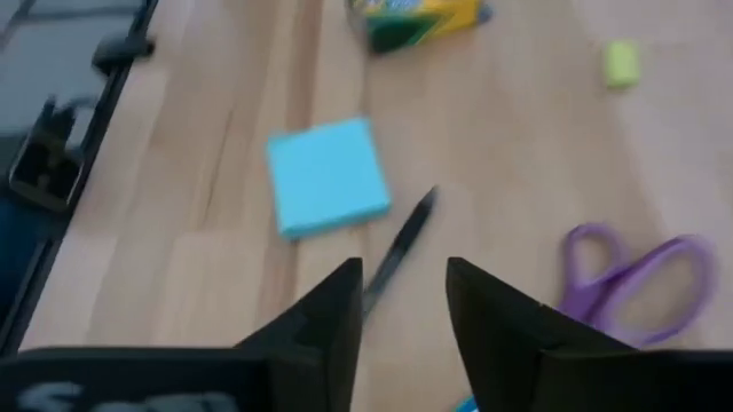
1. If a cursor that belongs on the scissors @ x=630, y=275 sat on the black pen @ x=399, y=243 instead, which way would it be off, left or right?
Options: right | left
left
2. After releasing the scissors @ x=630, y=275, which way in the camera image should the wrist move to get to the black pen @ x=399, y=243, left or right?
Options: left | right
left
